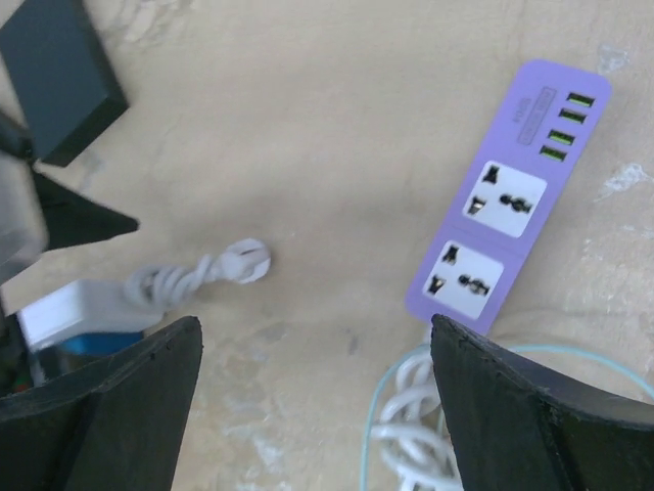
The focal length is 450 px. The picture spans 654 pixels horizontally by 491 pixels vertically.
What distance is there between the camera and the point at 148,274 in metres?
0.32

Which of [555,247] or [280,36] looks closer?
[555,247]

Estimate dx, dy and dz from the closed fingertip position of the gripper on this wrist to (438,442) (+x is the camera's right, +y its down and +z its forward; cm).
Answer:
(6.8, 8.4, 10.4)

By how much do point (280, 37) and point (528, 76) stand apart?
7.46 inches

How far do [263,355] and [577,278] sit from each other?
0.714 ft

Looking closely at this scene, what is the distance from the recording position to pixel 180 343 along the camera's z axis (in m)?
0.12

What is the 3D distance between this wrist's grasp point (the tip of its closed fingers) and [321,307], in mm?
171

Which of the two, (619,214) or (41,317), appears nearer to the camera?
(619,214)

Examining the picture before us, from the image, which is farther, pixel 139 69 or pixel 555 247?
pixel 139 69

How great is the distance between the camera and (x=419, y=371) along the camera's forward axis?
258 mm

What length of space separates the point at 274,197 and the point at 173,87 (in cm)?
14.4

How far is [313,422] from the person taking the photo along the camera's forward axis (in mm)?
315

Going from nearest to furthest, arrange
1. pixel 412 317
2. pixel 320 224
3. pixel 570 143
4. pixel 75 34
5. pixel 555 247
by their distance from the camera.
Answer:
pixel 570 143 → pixel 555 247 → pixel 412 317 → pixel 320 224 → pixel 75 34

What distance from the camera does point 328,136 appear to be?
324mm

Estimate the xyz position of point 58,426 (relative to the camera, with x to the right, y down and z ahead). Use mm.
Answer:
(-41, 27, 65)

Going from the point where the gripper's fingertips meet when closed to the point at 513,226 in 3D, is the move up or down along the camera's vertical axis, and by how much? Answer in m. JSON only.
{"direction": "up", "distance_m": 0.038}

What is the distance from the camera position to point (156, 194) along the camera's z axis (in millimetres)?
382

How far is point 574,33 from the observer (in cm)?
26.7

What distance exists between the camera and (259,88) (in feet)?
1.15

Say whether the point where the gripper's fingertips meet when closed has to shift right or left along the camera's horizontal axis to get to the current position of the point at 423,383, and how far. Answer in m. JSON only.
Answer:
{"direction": "right", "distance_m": 0.060}

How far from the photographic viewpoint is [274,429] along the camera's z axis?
0.33 meters

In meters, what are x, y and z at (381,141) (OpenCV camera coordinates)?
(0.038, -0.072, 0.309)

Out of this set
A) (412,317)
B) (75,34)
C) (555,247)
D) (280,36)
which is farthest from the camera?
(75,34)

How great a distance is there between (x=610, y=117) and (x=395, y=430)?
21.7 cm

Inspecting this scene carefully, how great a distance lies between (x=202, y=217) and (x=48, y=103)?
0.642 feet

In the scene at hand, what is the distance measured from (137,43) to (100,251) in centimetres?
19.3

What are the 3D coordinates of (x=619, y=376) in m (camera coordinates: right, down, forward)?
(0.164, 0.074, 0.248)
